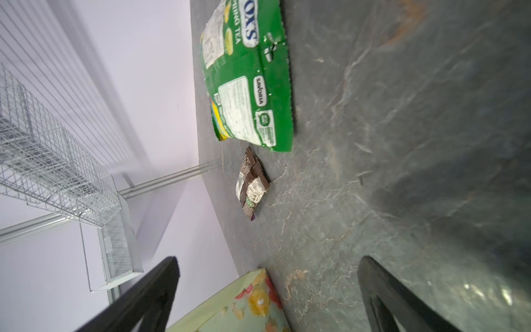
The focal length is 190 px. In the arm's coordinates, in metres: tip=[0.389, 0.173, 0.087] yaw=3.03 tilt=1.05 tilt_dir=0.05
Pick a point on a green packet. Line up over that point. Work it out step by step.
Green packet: at (244, 47)
Where the gripper would land: (357, 208)
Gap right in the image ≈ -0.114 m
Gap up in the image ≈ 0.080 m
Image right, in the arm's axes = (cos(yaw), sin(yaw)) = (cos(3.03), sin(3.03)) = (-0.994, 0.111)
Image up, in the arm's axes = (-sin(yaw), cos(yaw)) = (-0.111, -0.994)
Move = gap right × image right + gap up × image up = -0.114 × (-0.994, 0.111) + 0.080 × (-0.111, -0.994) = (0.104, -0.092) m
Goal = tip + move = (0.389, 0.173) + (0.104, -0.092) = (0.493, 0.081) m
Distance to move = √(0.104² + (-0.092)²) = 0.139 m
Already lined up (within 0.02 m)? 0.139 ≥ 0.02, so no
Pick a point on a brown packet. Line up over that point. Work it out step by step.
Brown packet: at (253, 184)
Where the gripper would land: (357, 208)
Gap right in the image ≈ -0.118 m
Gap up in the image ≈ -0.063 m (as if seen from straight overhead; perspective puts the point's pixel above the landing spot)
Image right, in the arm's axes = (cos(yaw), sin(yaw)) = (cos(3.03), sin(3.03)) = (-0.994, 0.111)
Image up, in the arm's axes = (-sin(yaw), cos(yaw)) = (-0.111, -0.994)
Move = gap right × image right + gap up × image up = -0.118 × (-0.994, 0.111) + (-0.063) × (-0.111, -0.994) = (0.124, 0.050) m
Goal = tip + move = (0.389, 0.173) + (0.124, 0.050) = (0.513, 0.223) m
Distance to move = √(0.124² + 0.050²) = 0.134 m
Already lined up (within 0.02 m)? 0.134 ≥ 0.02, so no
